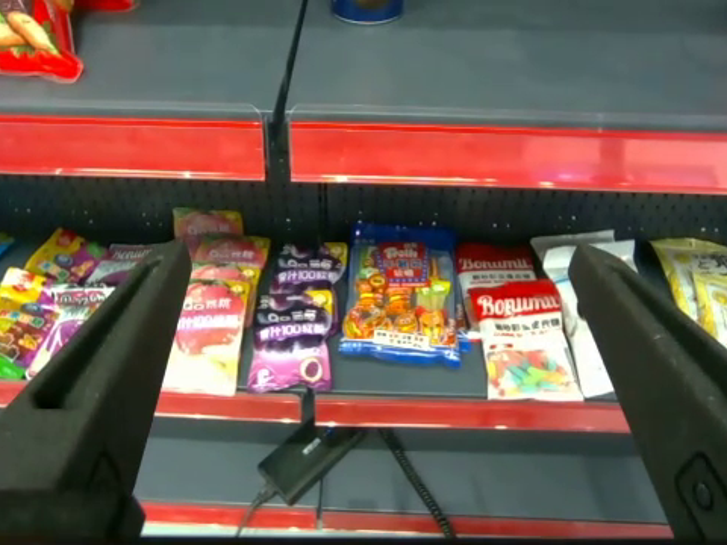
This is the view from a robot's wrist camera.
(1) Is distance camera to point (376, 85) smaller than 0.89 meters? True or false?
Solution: True.
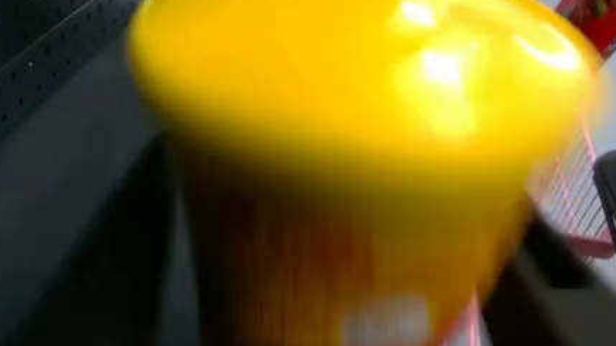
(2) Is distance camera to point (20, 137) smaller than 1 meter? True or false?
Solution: True.
